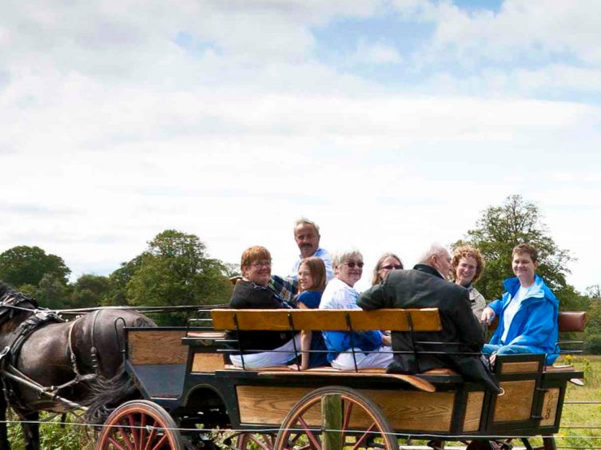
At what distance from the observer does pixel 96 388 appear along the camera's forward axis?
10.7 m

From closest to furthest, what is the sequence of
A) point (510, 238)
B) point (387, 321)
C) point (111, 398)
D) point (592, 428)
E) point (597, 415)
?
1. point (387, 321)
2. point (111, 398)
3. point (592, 428)
4. point (597, 415)
5. point (510, 238)

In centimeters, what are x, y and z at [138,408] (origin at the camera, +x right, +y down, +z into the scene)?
(-137, 155, 963)

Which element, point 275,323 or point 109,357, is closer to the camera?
point 275,323

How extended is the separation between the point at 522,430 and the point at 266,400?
197 centimetres

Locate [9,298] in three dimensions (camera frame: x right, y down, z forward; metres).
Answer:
(-3.07, 0.77, 12.07)

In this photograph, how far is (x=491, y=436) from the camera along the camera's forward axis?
809 centimetres

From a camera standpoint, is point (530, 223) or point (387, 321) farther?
point (530, 223)

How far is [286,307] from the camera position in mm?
9162

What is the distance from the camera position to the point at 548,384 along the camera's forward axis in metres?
8.75

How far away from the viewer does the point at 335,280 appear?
28.6 feet

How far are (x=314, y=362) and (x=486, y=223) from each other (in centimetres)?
4838

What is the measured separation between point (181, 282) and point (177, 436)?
58446mm

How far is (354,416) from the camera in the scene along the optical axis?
822cm

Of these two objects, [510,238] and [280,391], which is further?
[510,238]

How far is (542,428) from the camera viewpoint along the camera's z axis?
872cm

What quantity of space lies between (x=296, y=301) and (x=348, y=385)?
1085 millimetres

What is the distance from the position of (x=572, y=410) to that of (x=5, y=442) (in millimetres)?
14081

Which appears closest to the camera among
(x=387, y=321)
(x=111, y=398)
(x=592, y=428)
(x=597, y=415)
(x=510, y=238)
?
(x=387, y=321)

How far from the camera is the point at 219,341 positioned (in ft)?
30.0

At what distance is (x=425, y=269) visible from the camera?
8.06 meters

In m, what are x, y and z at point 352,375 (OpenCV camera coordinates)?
(0.37, 1.09, 8.18)

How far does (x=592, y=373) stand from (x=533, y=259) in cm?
2686
